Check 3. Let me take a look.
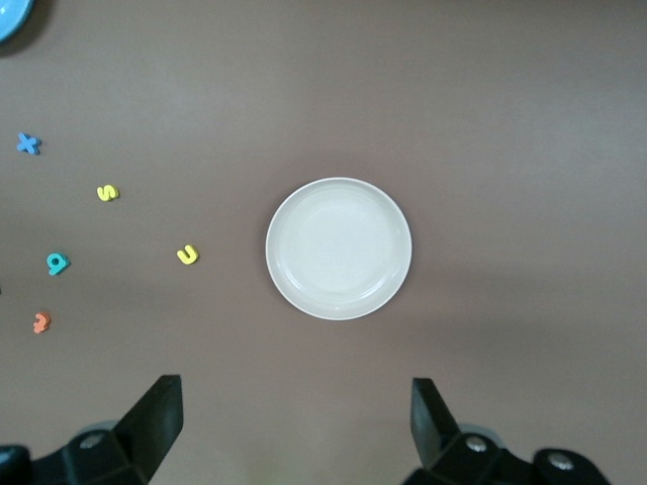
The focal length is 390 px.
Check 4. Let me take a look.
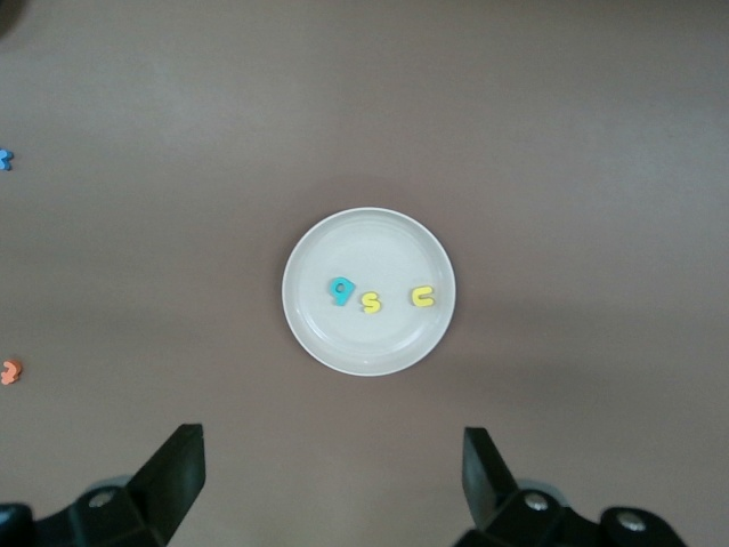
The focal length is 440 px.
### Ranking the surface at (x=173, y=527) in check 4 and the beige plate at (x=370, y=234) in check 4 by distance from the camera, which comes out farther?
The beige plate at (x=370, y=234) in check 4

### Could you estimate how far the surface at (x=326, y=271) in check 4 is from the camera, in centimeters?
Roughly 52.2 cm

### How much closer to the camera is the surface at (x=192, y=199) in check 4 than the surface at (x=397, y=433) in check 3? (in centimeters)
9.6 cm

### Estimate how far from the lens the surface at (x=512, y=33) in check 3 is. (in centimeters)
Roughly 49.8 cm

